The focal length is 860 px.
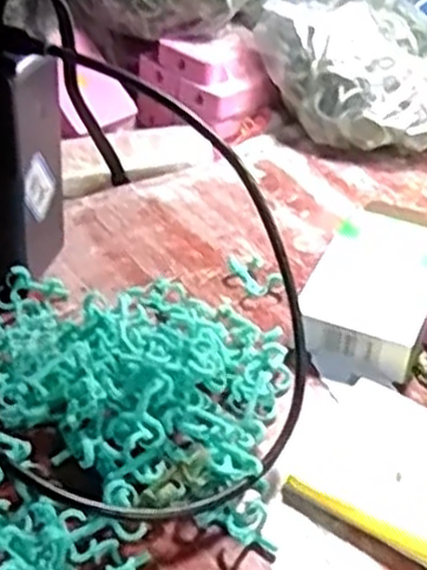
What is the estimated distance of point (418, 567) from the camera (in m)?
0.34

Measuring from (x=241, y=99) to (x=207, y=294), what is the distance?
18.5cm

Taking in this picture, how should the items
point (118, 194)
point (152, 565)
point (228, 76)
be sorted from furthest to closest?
point (228, 76)
point (118, 194)
point (152, 565)

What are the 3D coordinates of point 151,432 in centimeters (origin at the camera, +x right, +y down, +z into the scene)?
(-2.5, 6.0, 35.4)

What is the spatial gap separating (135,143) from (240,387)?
237 millimetres

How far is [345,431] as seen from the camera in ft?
1.29

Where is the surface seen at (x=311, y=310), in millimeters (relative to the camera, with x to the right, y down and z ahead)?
(48, 12, 417)

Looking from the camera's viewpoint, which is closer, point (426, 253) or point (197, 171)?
point (426, 253)

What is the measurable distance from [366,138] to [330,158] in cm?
2.9

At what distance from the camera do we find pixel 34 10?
62.2 centimetres

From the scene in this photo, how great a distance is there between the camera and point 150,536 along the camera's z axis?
34.4 cm

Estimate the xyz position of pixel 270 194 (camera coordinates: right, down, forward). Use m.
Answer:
(0.036, -0.057, 0.542)

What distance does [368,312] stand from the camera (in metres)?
0.42

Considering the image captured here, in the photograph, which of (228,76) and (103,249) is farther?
(228,76)

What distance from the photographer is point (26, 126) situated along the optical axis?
0.39m

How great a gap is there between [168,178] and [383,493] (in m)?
0.26

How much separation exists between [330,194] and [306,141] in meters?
0.06

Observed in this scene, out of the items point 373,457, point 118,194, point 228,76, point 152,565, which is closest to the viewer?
point 152,565

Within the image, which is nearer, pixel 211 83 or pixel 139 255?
pixel 139 255

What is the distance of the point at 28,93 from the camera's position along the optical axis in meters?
0.39

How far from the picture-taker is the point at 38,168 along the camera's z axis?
415 mm

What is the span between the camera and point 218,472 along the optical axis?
35.7cm

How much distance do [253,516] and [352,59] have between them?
12.61 inches
